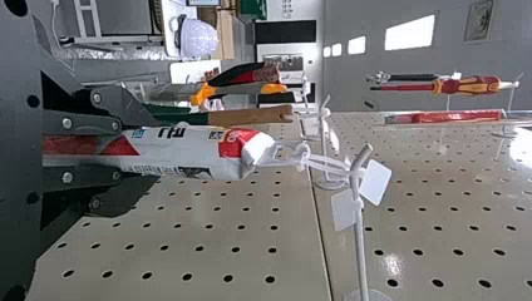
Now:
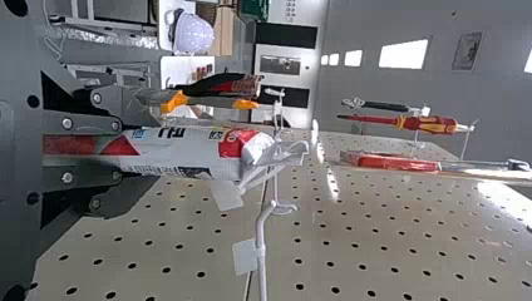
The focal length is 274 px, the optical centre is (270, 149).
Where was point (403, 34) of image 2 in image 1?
[407, 13]
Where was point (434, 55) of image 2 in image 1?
[443, 30]
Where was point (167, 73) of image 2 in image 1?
[177, 79]
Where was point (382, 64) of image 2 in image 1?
[388, 47]
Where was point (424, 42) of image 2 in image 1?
[431, 17]
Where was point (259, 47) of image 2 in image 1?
[259, 47]
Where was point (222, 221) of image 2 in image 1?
[277, 200]
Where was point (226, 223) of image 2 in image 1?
[281, 202]
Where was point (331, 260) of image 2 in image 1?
[403, 224]
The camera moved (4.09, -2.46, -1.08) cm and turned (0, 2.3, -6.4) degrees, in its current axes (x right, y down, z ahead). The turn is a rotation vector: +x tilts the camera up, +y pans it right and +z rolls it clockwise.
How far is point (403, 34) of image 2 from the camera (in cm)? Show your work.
Same point in image 1: (407, 13)
Lens distortion: small
Without the rotation = (407, 13) rotated by (0, -2.3, 6.4) degrees = (407, 31)
Disparity in x = 407 - 403 = 4 px, too small to triangulate
Depth by eye: about 289.4 cm
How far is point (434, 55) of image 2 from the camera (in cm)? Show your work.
Same point in image 1: (443, 30)
Lens distortion: small
Without the rotation = (443, 30) rotated by (0, -2.3, 6.4) degrees = (440, 52)
Disparity in x = 440 - 434 = 6 px, too small to triangulate
Depth by eye: about 225.6 cm
